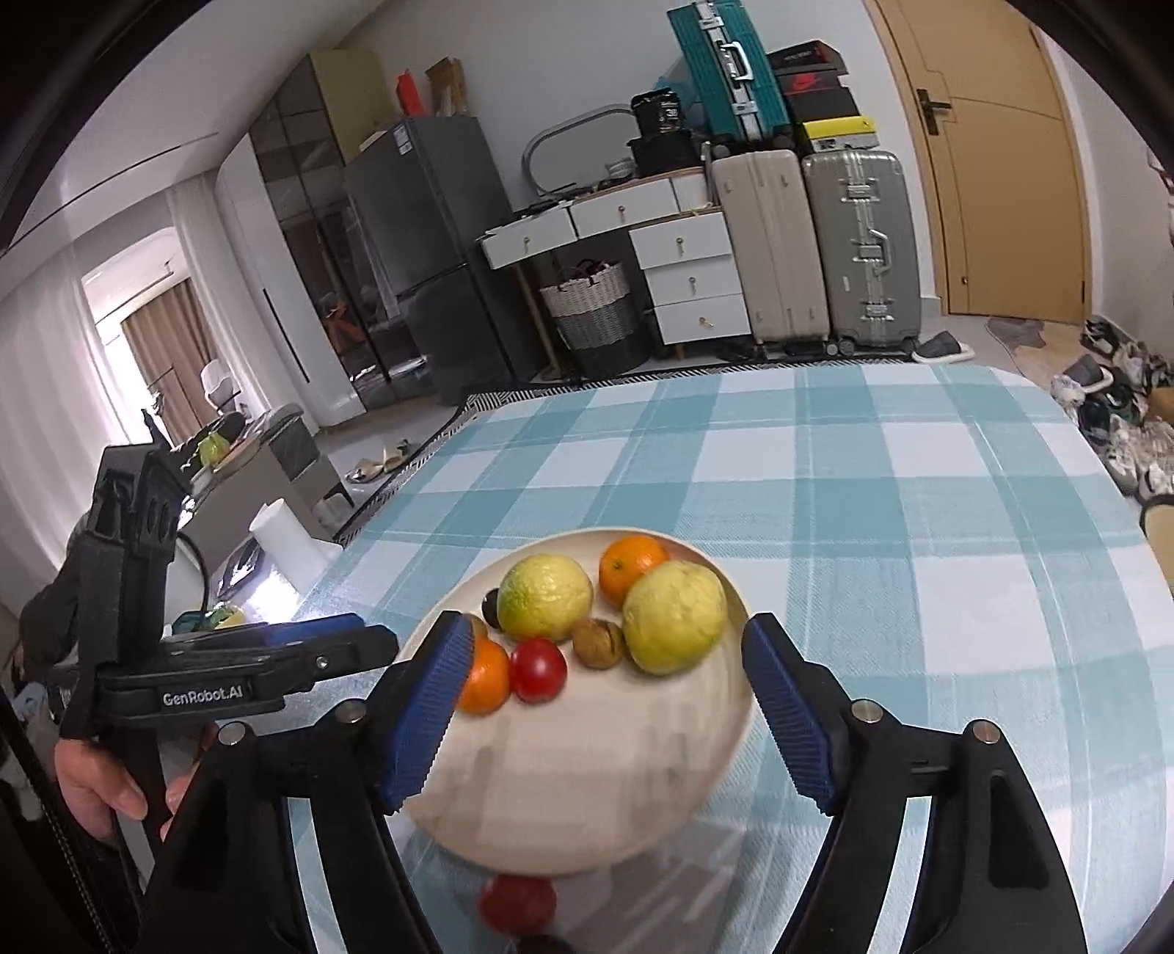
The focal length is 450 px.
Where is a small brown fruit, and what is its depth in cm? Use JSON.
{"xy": [599, 644], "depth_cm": 20.7}
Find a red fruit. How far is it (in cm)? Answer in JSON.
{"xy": [538, 670], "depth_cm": 20.2}
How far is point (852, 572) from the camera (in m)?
0.217
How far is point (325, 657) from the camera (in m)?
0.146
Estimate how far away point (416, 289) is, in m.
1.797
